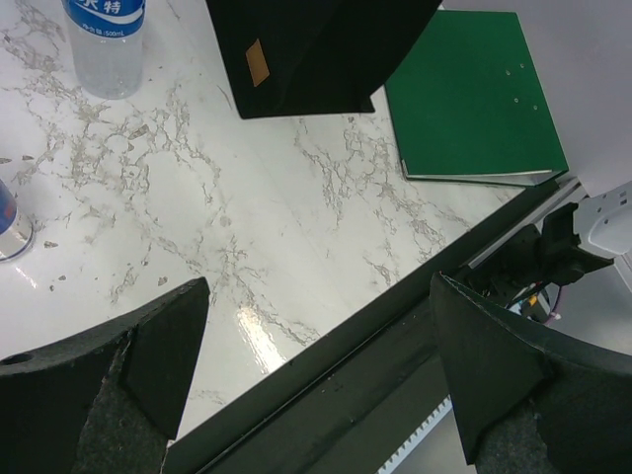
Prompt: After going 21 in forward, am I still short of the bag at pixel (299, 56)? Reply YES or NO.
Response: NO

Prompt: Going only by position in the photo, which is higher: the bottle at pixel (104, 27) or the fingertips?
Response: The bottle at pixel (104, 27)

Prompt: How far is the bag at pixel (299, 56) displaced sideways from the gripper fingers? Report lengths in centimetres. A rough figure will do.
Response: Left 2 cm

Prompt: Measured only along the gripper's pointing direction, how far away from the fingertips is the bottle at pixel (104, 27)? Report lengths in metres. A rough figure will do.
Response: Roughly 0.27 m

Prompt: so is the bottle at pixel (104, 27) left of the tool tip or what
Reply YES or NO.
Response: YES

